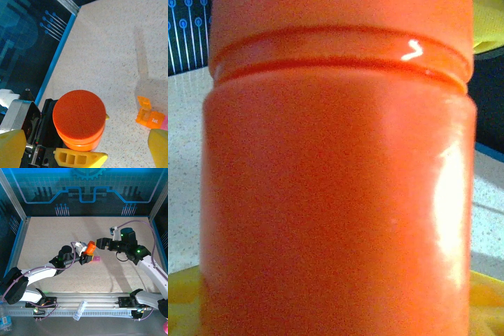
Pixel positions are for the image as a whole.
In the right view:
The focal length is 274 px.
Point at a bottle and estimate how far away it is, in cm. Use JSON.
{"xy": [337, 189], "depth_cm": 4.6}
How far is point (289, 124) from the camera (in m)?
0.047
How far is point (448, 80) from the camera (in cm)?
5.4
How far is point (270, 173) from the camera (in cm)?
4.8
